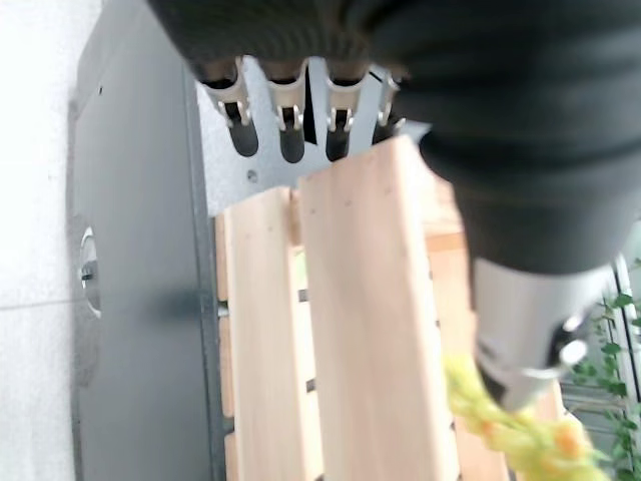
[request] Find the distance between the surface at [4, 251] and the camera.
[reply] 46.1 centimetres.
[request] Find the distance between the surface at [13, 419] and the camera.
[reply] 44.8 centimetres.
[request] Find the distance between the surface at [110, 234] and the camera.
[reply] 39.1 centimetres.
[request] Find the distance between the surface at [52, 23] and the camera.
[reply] 51.5 centimetres.
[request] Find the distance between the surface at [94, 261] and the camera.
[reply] 43.5 centimetres.
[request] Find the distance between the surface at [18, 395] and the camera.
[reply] 45.5 centimetres.
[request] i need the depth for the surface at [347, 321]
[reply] 13.1 centimetres.
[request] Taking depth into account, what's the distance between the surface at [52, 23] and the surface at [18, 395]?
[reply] 59.8 centimetres.
